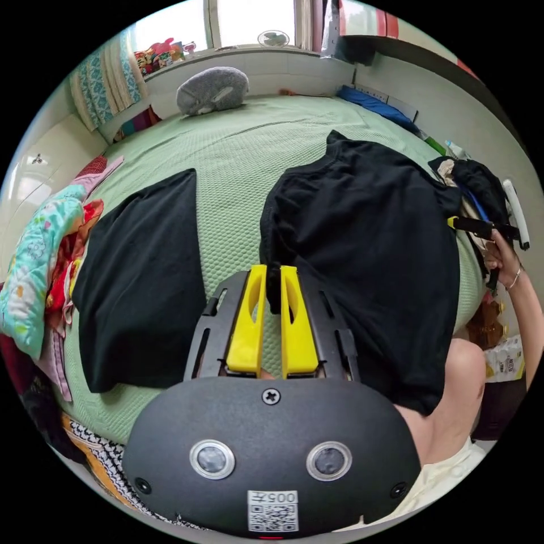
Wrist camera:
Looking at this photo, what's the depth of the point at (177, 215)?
0.22 m

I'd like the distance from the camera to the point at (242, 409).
0.04 m

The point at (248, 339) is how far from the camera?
0.07 m

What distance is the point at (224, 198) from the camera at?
0.26 m

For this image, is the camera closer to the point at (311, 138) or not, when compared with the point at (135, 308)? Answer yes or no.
no

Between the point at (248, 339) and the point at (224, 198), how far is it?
0.26 m

